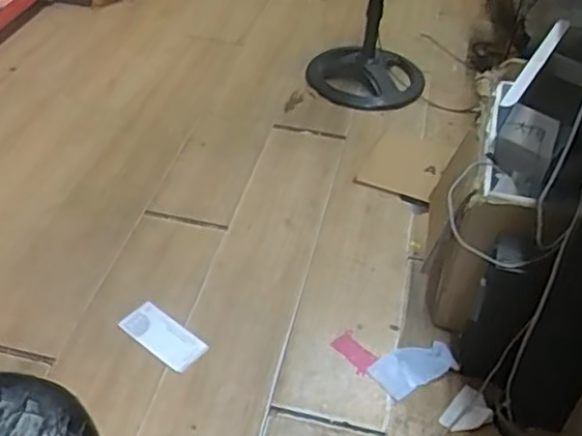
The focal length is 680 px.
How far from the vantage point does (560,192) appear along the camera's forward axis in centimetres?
119.3

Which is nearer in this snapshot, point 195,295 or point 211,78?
point 195,295

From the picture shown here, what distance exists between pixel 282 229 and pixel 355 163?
11.35 inches

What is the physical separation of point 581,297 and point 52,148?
120.7 centimetres

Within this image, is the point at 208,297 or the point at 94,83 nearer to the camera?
the point at 208,297

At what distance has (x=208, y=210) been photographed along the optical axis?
4.673 ft

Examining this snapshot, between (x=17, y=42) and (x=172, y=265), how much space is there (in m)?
0.983

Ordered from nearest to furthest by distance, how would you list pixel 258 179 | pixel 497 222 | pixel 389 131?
pixel 497 222
pixel 258 179
pixel 389 131

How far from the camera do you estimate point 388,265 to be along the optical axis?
136.9 cm

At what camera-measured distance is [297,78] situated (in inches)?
70.26

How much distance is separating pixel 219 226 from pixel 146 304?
247mm

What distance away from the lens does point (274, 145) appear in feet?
5.302

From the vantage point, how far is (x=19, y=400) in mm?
544

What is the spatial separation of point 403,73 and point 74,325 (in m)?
1.069

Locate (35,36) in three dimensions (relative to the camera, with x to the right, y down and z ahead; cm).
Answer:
(-74.0, -52.5, 193.0)

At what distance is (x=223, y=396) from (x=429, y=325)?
389mm

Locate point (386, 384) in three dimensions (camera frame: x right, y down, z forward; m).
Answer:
(0.160, 0.278, 1.146)

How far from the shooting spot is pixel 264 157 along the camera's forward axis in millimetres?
1565

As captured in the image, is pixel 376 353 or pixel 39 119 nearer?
pixel 376 353

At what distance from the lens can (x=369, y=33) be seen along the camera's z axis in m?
1.797

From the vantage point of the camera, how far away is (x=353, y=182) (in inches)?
60.20

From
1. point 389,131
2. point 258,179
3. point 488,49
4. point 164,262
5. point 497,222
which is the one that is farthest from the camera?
point 488,49

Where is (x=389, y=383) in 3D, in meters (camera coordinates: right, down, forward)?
(0.165, 0.277, 1.147)
